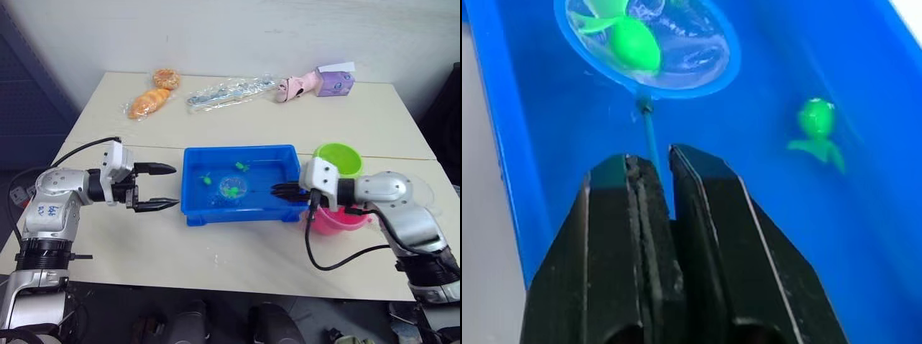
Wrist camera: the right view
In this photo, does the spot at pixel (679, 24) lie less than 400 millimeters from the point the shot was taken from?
Yes

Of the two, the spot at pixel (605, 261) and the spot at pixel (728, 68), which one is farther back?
Ranking the spot at pixel (605, 261) and the spot at pixel (728, 68) by depth, the farther comes out as the spot at pixel (728, 68).

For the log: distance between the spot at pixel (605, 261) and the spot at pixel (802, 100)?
As the crow flies, the spot at pixel (605, 261) to the spot at pixel (802, 100) is 221 millimeters.

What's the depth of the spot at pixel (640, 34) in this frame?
The camera sees the spot at pixel (640, 34) at a depth of 179 millimeters.

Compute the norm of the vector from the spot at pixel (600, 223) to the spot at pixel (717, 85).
The 3D distance between the spot at pixel (600, 223) and the spot at pixel (717, 85) comes to 125 millimeters.

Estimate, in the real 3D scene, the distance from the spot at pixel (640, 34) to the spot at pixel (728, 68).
Measured point to point, the spot at pixel (640, 34) and the spot at pixel (728, 68) are 36 millimeters apart.

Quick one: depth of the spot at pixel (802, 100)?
Looking through the camera, the spot at pixel (802, 100) is about 266 millimeters away.

